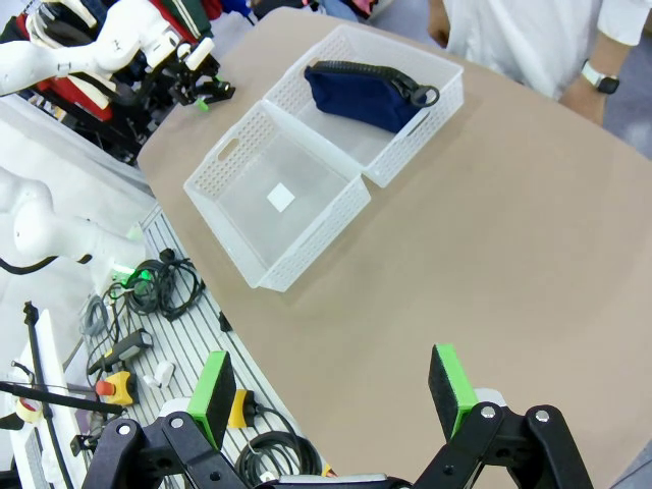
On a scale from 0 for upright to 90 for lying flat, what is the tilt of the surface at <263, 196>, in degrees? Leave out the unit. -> 89
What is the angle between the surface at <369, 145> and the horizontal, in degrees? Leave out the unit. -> 1
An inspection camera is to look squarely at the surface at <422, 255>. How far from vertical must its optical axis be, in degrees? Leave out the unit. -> 0
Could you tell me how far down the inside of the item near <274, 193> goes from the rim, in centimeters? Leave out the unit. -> 7.2
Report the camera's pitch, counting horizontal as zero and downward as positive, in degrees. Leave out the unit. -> 55
